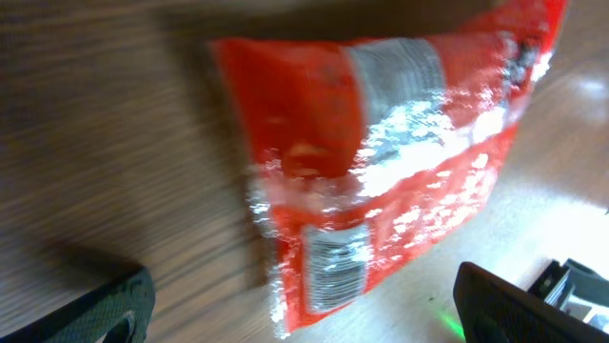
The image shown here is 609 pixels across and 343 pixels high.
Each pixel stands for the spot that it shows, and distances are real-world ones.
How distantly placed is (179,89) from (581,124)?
382 millimetres

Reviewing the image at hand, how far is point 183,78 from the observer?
8.4cm

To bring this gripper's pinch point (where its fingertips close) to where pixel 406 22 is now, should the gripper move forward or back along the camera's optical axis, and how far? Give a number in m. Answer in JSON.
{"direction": "forward", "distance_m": 0.028}

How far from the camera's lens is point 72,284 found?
85mm

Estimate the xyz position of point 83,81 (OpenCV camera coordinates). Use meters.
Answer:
(-0.052, -0.021, 0.072)

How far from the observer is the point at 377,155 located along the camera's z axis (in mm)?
93

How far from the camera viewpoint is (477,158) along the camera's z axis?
0.131 meters

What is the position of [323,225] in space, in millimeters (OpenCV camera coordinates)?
(6, 18, 103)

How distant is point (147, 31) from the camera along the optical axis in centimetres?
7.5

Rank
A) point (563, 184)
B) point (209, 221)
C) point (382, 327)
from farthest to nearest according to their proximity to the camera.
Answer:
point (563, 184) > point (382, 327) > point (209, 221)

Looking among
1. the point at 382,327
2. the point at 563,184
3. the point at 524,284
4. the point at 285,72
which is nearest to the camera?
the point at 285,72

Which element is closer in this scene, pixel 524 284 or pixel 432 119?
pixel 432 119

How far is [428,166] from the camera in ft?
0.365

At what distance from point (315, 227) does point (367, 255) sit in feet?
0.086

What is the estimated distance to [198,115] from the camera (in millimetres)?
89

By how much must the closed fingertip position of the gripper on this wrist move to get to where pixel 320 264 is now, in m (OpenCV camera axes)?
(0.006, 0.000, 0.017)

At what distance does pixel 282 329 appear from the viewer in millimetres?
144

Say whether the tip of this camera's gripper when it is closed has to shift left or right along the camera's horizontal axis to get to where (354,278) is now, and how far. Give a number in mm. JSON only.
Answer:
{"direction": "right", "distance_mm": 20}

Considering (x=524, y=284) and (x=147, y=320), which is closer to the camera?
(x=147, y=320)

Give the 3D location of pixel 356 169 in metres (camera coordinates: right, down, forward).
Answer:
(0.015, -0.001, 0.091)

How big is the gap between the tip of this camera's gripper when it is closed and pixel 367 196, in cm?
3.4

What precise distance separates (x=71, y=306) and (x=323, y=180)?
0.224 feet

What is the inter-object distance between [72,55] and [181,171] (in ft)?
0.125

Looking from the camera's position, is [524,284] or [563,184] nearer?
[563,184]

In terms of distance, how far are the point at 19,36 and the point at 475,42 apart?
0.125 metres

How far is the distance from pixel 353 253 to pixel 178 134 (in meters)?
0.071

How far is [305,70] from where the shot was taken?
0.081 meters
